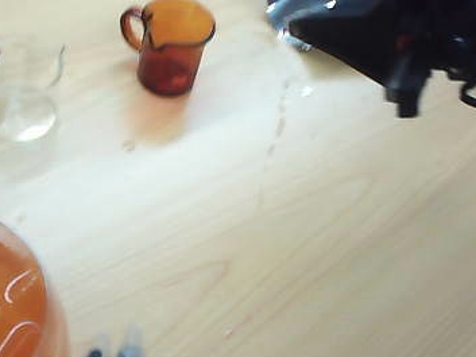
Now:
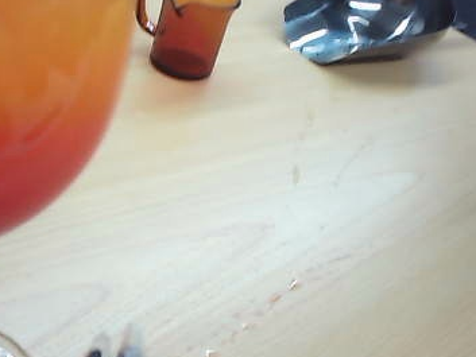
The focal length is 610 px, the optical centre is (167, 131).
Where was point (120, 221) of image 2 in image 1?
[109, 275]
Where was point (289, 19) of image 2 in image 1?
[271, 2]
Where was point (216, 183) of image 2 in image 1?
[189, 221]
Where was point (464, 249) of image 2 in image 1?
[395, 263]
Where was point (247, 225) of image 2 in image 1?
[212, 264]
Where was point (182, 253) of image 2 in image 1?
[158, 301]
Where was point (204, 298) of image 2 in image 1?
[173, 343]
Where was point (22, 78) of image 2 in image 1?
out of view
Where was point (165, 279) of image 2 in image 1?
[143, 329]
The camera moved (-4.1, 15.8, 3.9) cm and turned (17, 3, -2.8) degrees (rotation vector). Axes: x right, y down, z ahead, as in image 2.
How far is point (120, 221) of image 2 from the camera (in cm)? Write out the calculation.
In image 1: (109, 275)
Lens distortion: small
Corrected for the turn = (109, 275) rotated by (-17, -3, 2.8) degrees = (54, 485)
Disparity in y = 485 - 221 = 264 px
Pixels from centre = 485 - 131 = 354 px
Depth = (focal length × move down - pixels from centre × move ahead) / disparity = (610 × 15.8 - 354 × 3.9) / 264 = (9638 - 1380.6) / 264 = 8257.4 / 264 = 31.3 cm
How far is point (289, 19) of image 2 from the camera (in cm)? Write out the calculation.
In image 1: (271, 2)
Lens distortion: small
Corrected for the turn = (271, 2) rotated by (-17, -3, 2.8) degrees = (238, 190)
Disparity in y = 190 - 19 = 171 px
Pixels from centre = 190 - 131 = 59 px
Depth = (focal length × move down - pixels from centre × move ahead) / disparity = (610 × 15.8 - 59 × 3.9) / 171 = (9638 - 230.1) / 171 = 9407.9 / 171 = 55.0 cm
